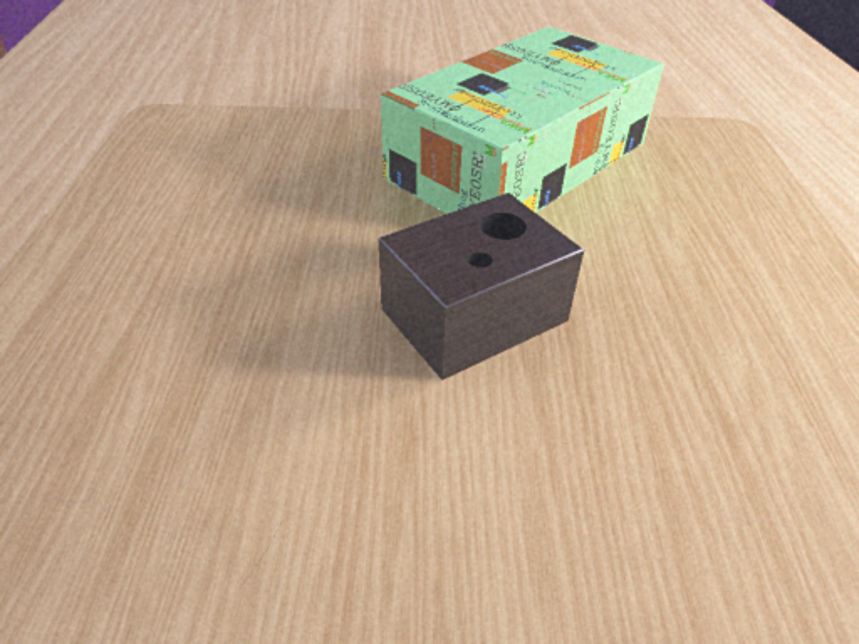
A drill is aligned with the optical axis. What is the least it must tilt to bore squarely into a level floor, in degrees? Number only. 47
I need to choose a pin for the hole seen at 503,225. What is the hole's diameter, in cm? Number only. 2
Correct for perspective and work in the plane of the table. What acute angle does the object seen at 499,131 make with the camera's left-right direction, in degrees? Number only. 46
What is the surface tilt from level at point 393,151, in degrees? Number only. 90
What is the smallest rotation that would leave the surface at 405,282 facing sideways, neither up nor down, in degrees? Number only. 0
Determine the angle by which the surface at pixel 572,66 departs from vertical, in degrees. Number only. 90
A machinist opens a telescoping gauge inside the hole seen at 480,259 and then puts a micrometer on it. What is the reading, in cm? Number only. 1
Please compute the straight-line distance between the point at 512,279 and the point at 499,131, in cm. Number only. 9
